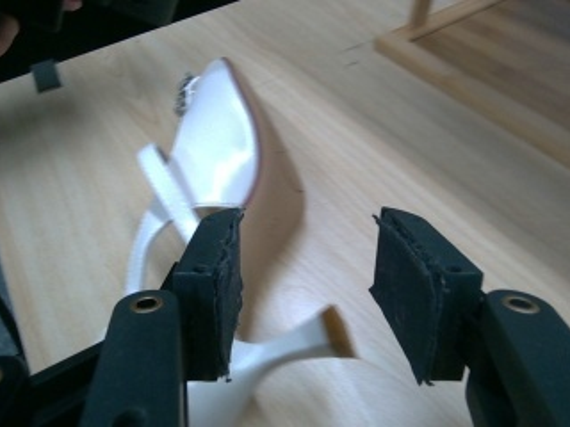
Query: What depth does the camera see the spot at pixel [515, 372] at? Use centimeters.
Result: 5.6cm.
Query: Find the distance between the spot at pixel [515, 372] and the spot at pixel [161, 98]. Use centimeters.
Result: 31.4cm.
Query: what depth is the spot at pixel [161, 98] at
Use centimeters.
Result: 31.4cm.
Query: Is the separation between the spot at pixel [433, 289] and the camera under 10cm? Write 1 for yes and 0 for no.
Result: 1
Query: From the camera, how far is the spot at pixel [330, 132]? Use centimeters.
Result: 28.3cm.
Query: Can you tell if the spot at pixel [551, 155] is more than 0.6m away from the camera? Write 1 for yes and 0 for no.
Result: 0
